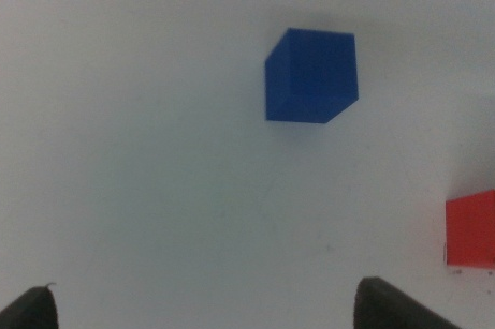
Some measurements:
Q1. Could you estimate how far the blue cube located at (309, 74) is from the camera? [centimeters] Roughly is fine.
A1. Looks like 34 cm.

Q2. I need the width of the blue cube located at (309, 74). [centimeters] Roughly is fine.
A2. Around 7 cm, I'd say.

